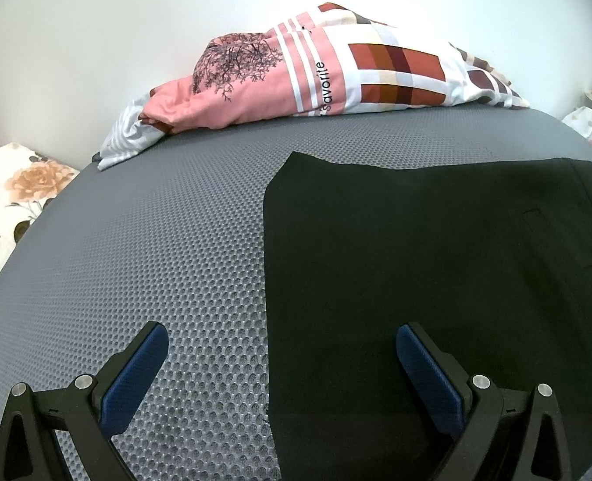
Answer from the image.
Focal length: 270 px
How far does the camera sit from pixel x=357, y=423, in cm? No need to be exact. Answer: I'd estimate 9 centimeters.
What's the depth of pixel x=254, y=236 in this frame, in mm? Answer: It's roughly 201 millimeters from the lens.
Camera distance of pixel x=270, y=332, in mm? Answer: It's roughly 120 millimeters from the lens.
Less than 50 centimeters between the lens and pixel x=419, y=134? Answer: Yep
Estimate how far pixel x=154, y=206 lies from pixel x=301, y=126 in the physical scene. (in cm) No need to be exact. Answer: approx 23 centimeters
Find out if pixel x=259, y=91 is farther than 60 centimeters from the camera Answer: Nope
